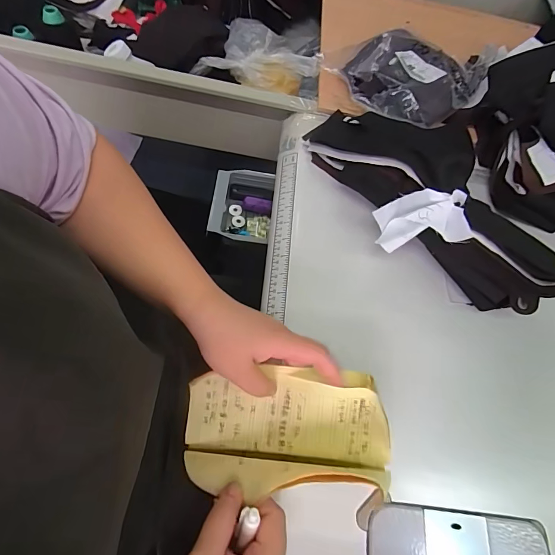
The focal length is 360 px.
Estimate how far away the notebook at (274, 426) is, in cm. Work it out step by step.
Edges: (184, 433), (389, 433)
True size ≈ 18.6 cm
Size in the image = 389 - 184 = 205 px
Distance from the camera = focal length × true size / size in the image = 360 × 18.6 / 205 = 32.7 cm
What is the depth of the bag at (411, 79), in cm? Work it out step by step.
Edges: (338, 65), (486, 93)
True size ≈ 24.7 cm
Size in the image = √((486 - 338)² + (93 - 65)²) = 151 px
Distance from the camera = focal length × true size / size in the image = 360 × 24.7 / 151 = 58.9 cm
